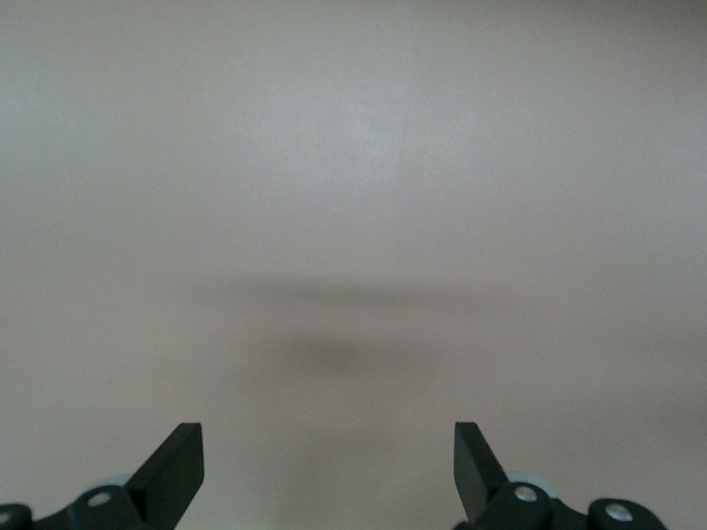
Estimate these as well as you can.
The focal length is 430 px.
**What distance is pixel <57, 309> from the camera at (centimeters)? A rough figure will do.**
58

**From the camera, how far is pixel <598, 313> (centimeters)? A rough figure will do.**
56

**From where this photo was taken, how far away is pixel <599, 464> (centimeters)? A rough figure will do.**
60

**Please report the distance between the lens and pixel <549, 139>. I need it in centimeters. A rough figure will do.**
53

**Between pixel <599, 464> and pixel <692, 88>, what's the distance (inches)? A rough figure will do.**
20

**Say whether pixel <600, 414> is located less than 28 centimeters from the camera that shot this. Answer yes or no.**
no

